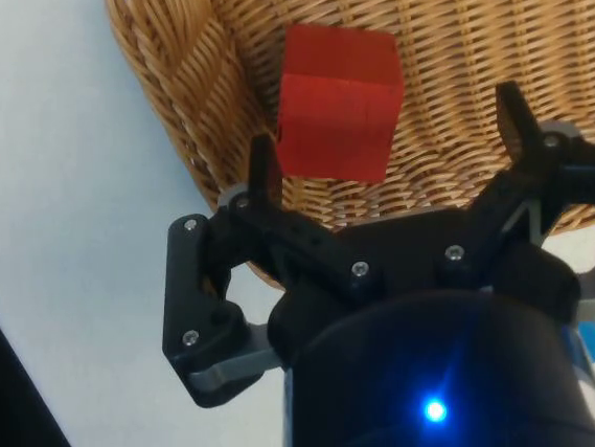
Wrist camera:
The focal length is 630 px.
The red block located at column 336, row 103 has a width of 4.9 centimeters.
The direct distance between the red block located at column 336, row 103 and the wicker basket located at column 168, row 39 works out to 7.1 centimeters.
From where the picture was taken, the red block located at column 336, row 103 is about 25.6 centimeters away.
